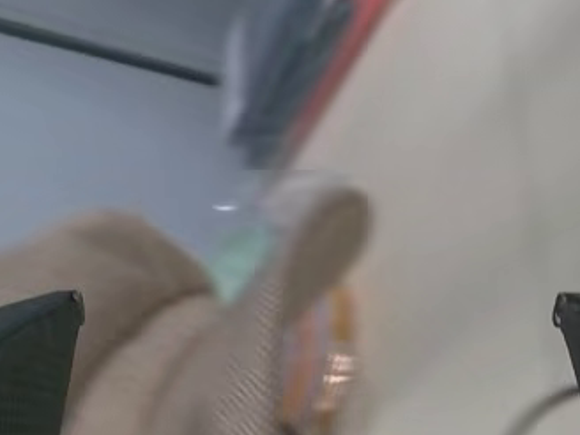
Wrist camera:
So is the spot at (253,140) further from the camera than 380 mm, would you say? yes
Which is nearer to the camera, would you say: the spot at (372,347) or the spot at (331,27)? the spot at (372,347)
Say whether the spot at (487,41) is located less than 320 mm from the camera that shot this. no
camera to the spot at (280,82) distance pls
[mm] about 753 mm
